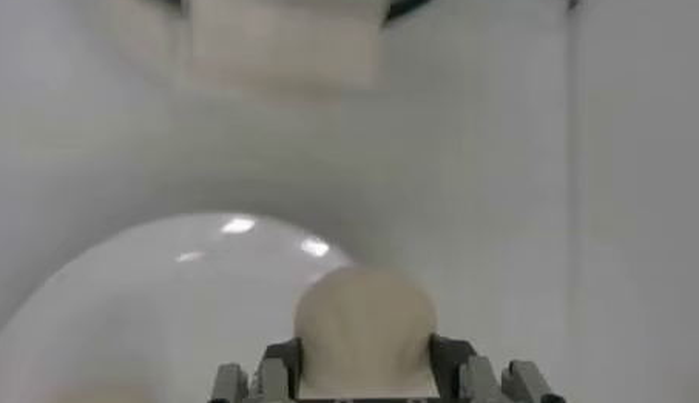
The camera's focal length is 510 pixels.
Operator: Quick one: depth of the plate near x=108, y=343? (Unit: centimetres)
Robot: Somewhere near 33.7 centimeters.
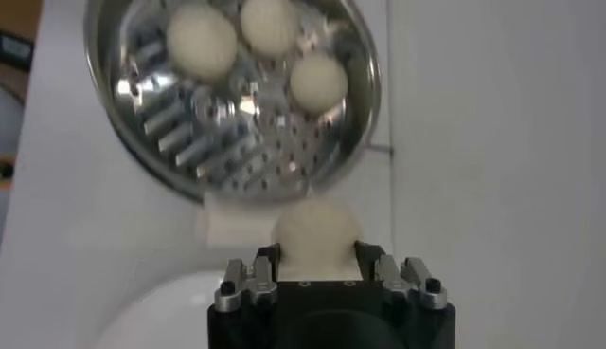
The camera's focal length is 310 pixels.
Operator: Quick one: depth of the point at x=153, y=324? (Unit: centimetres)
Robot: Somewhere near 42.3 centimeters.
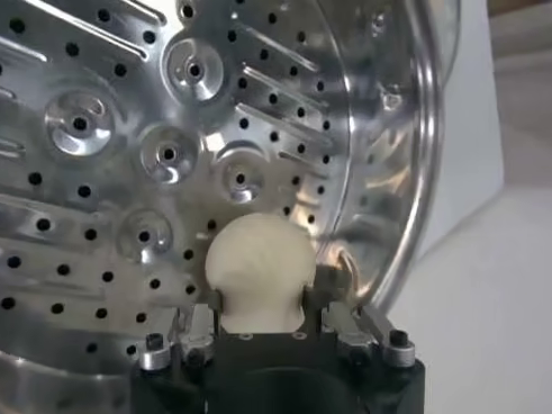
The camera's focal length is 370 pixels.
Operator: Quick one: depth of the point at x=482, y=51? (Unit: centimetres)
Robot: Somewhere near 59.9 centimeters.
